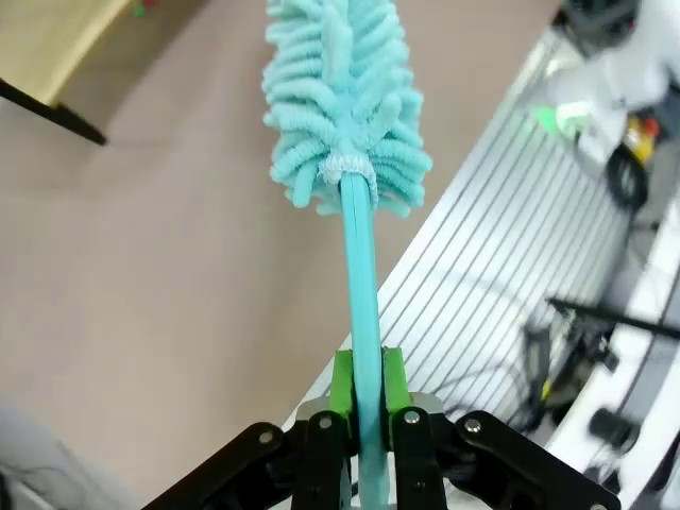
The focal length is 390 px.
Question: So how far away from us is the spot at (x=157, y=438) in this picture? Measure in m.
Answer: 0.446 m

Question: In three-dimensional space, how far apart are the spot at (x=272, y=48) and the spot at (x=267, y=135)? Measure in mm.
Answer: 118 mm

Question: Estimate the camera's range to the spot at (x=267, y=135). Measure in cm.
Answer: 44.3 cm

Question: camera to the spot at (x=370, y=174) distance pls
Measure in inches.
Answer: 5.1 in

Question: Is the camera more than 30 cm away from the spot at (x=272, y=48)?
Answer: yes

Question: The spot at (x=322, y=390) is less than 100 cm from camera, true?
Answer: yes

